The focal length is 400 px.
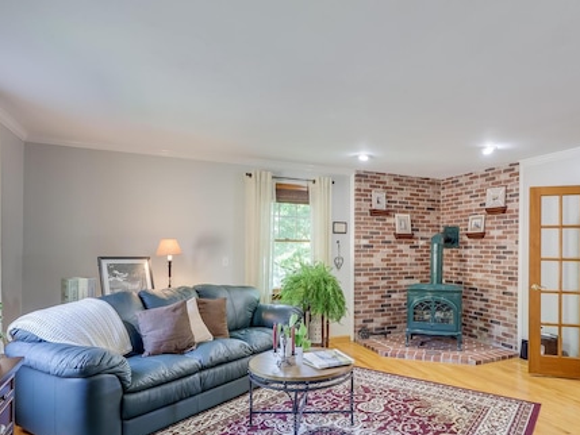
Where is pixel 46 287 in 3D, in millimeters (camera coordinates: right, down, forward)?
(-2401, 718, 4332)

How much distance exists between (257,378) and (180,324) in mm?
1035

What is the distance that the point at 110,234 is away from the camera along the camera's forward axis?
4569 mm

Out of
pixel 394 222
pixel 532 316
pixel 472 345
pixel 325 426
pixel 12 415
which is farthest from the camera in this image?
pixel 394 222

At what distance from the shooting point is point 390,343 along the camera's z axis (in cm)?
490

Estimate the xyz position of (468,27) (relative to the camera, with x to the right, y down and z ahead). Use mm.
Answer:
(844, -892, 1828)

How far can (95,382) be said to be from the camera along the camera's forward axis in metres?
2.52

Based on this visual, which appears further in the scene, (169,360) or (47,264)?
(47,264)

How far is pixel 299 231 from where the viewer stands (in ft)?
17.3

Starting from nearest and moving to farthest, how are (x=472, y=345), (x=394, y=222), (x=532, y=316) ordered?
(x=532, y=316)
(x=472, y=345)
(x=394, y=222)

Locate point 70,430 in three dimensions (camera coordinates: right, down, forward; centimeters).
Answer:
(-131, 130, 254)

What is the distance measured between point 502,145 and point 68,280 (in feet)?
14.5

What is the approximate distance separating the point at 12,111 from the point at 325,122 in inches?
98.6

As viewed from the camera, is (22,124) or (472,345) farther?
(472,345)

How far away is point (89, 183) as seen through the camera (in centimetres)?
455

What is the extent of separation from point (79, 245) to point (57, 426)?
87.5 inches

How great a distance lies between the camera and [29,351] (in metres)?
2.79

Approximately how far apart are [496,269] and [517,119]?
244cm

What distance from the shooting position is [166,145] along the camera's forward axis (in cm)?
451

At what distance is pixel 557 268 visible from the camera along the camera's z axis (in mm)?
3824

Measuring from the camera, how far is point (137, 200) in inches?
184

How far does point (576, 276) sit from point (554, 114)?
187 cm

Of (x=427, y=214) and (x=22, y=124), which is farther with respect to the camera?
(x=427, y=214)
